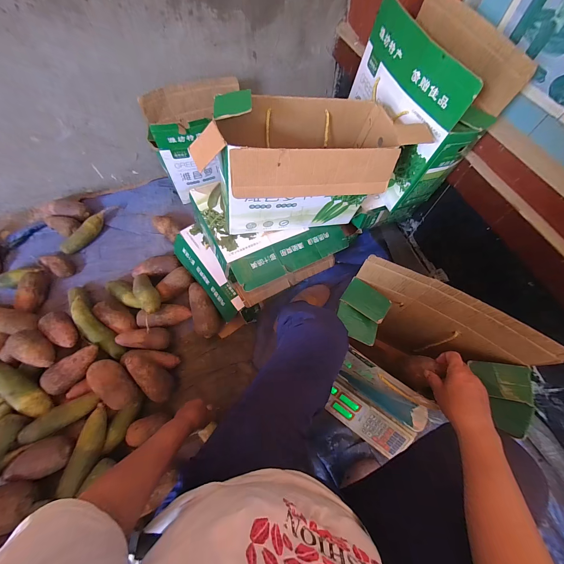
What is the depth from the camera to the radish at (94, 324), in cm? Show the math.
Opposite edges: (69, 290), (118, 359)
Physical span across the line of sight ~ 26.1 cm
Apparent span = sqrt((118 - 69)**2 + (359 - 290)**2) = 85 px
Focal length ~ 250 px
Distance = focal length * physical span / apparent span = 250 * 26.1 / 85 = 76.8 cm
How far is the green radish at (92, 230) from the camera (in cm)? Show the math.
Opposite edges: (65, 254), (113, 206)
Physical span across the line of sight ~ 26.7 cm
Apparent span = sqrt((113 - 65)**2 + (254 - 206)**2) = 68 px
Distance = focal length * physical span / apparent span = 250 * 26.7 / 68 = 98.2 cm
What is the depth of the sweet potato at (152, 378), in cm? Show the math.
Opposite edges: (128, 354), (164, 402)
Physical span across the line of sight ~ 17.1 cm
Apparent span = sqrt((164 - 128)**2 + (402 - 354)**2) = 60 px
Distance = focal length * physical span / apparent span = 250 * 17.1 / 60 = 71.2 cm
